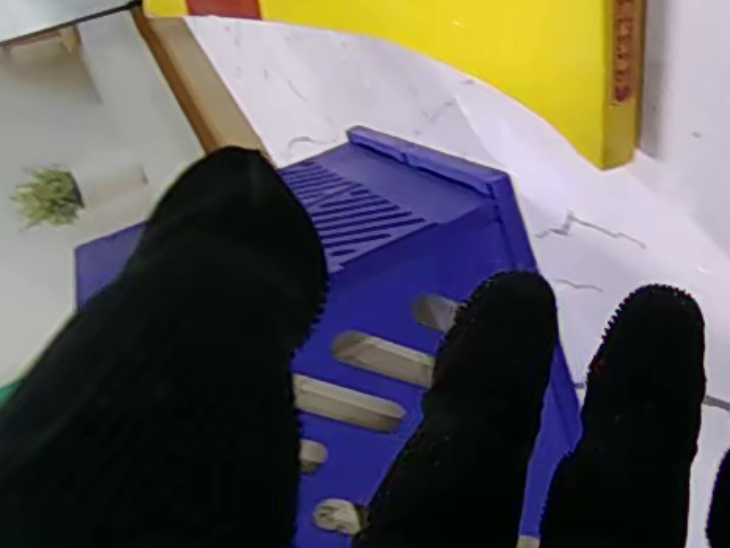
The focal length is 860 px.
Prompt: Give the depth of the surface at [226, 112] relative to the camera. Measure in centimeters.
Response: The camera is 106.4 cm from the surface at [226, 112].

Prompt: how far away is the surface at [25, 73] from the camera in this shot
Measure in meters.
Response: I'd estimate 1.170 m.

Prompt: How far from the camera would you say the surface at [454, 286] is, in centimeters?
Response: Roughly 25.7 cm from the viewpoint.

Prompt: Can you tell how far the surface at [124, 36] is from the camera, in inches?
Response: Somewhere near 47.9 in.

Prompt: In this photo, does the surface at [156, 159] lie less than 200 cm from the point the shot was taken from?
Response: yes

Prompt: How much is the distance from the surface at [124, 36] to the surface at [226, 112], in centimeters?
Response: Around 24.4 cm.

